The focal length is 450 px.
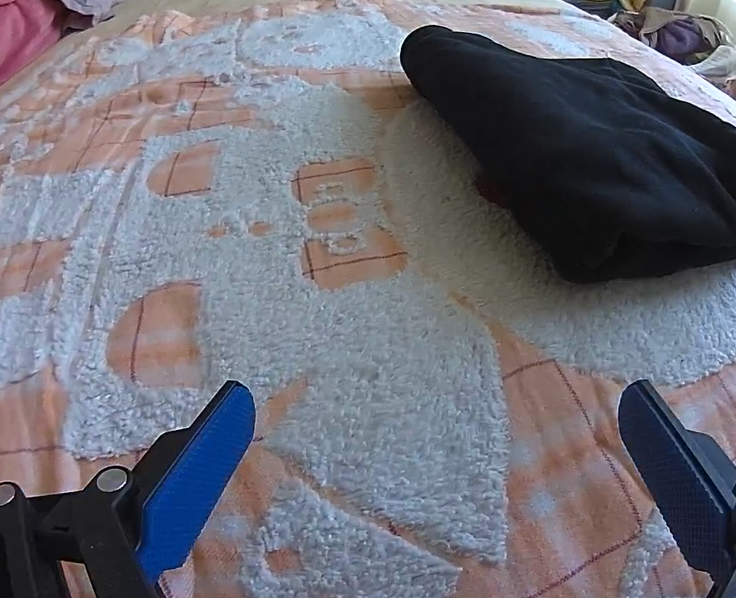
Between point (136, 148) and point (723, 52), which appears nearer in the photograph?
point (136, 148)

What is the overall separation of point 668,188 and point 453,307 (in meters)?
0.116

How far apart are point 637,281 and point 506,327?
81 millimetres

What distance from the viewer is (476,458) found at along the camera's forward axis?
0.144m

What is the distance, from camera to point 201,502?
0.283ft

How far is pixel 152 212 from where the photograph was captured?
0.742ft

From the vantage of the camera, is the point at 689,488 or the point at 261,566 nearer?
the point at 689,488

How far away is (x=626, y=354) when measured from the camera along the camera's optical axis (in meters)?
0.168

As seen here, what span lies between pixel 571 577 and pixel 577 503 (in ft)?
0.091

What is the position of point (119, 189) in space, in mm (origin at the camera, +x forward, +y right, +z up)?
(239, -153, 62)

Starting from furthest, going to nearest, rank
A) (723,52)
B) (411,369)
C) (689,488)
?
(723,52) > (411,369) > (689,488)

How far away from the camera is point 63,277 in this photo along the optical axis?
0.629 feet

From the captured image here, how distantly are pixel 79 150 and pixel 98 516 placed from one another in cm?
29.7

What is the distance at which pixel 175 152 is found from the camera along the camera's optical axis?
265 mm

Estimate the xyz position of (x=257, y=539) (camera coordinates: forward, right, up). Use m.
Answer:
(0.125, -0.037, -0.075)

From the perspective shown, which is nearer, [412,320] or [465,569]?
[465,569]

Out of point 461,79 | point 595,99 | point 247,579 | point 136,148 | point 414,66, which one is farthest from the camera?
point 414,66

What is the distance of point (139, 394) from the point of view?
153 mm

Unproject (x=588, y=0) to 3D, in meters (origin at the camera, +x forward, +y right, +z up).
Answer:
(1.309, 0.818, 1.158)

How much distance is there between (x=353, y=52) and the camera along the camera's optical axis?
39.8cm

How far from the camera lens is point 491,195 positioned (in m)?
0.239

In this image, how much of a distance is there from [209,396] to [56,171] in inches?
8.77

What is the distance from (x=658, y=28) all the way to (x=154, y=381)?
1.770 meters
